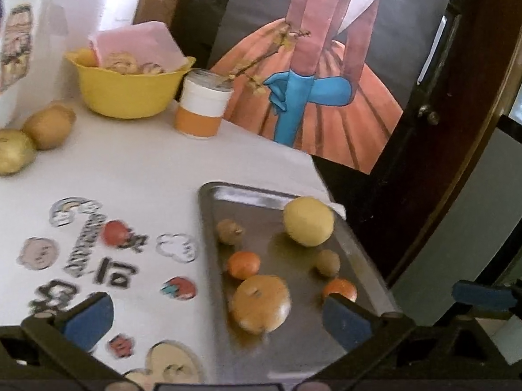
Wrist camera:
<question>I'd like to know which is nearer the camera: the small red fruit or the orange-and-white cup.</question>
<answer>small red fruit</answer>
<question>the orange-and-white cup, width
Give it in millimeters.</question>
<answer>78</answer>
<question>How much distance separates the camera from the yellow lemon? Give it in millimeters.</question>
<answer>352</answer>
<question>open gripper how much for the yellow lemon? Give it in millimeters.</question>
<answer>59</answer>
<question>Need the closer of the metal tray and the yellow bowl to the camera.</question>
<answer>metal tray</answer>
